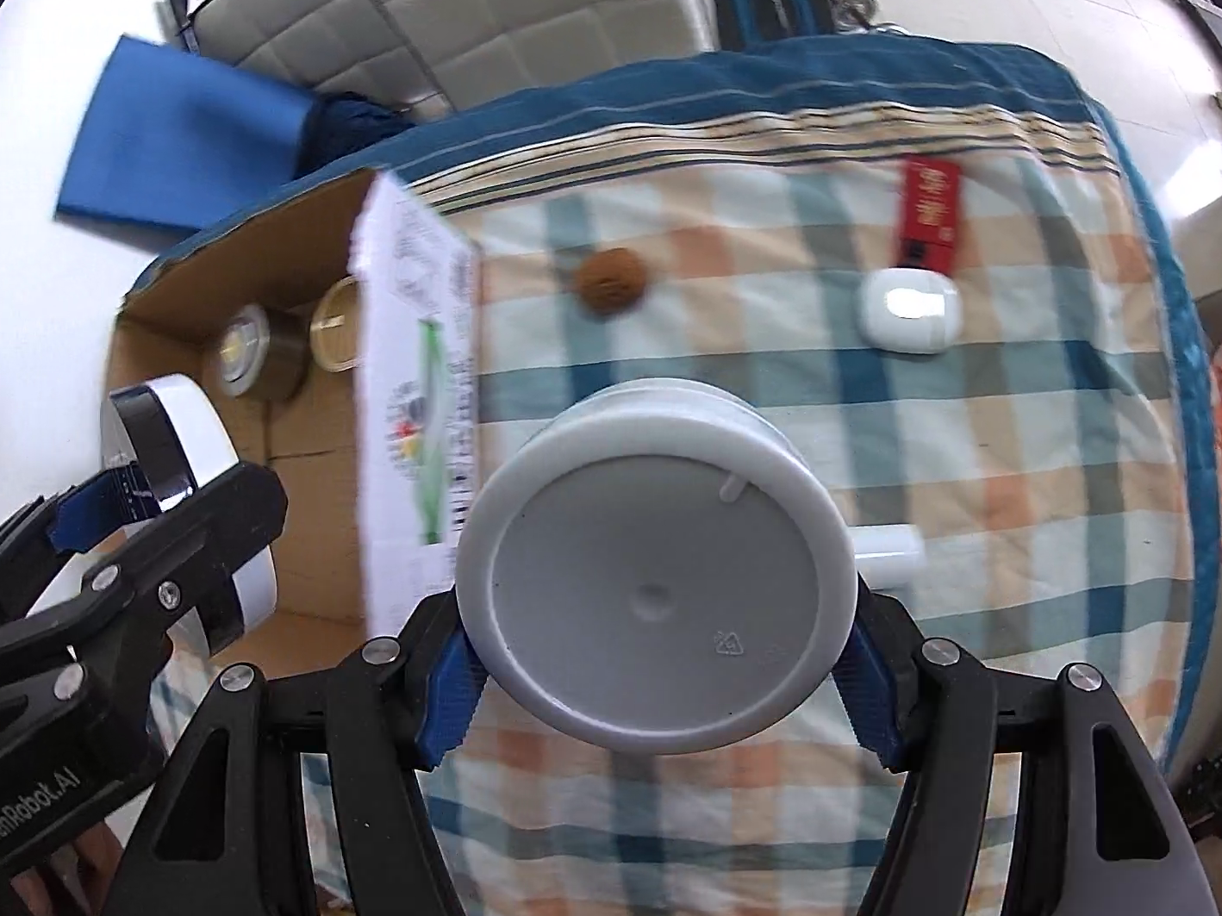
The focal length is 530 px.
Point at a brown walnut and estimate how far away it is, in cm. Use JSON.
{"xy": [612, 281], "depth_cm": 27.6}
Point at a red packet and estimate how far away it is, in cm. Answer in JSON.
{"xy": [931, 202], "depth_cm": 25.1}
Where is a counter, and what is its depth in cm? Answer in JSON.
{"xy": [1051, 426], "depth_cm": 23.4}
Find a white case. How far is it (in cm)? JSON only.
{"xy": [909, 311], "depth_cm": 24.4}
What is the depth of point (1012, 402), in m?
0.242
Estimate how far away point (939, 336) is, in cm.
24.4
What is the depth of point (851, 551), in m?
0.080
